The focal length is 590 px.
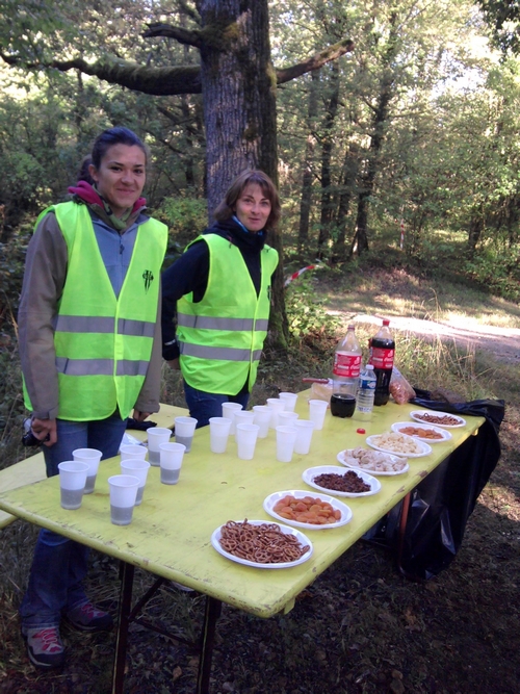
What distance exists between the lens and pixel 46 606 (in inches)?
96.3

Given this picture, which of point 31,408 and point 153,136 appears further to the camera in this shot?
point 153,136

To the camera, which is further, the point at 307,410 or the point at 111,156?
the point at 307,410

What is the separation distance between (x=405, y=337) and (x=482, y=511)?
11.2 ft

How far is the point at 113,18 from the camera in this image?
15164 mm

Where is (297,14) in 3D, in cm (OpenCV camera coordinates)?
(121, -1061, 1867)

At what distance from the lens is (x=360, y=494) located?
2.10 meters

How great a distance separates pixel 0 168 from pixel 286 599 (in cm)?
1685

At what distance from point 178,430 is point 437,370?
502 cm

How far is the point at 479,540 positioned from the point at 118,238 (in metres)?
3.37

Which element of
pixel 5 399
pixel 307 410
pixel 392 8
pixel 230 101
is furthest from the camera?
pixel 392 8

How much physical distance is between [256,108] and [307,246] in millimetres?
14057

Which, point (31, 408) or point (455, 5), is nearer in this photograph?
point (31, 408)

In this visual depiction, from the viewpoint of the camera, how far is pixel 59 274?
232 cm

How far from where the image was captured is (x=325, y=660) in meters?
2.85

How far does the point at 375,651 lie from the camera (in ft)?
9.64

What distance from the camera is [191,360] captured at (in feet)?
10.1

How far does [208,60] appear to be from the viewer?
6020 mm

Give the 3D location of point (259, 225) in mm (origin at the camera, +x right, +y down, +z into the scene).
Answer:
(-3, -652, 3139)

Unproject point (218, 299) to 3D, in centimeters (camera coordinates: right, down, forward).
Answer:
(-22, -25, 307)

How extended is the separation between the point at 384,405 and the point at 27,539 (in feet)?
7.38

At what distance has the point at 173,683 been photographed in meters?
2.57

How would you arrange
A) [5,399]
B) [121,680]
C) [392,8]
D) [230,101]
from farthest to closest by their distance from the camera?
[392,8] > [230,101] > [5,399] > [121,680]
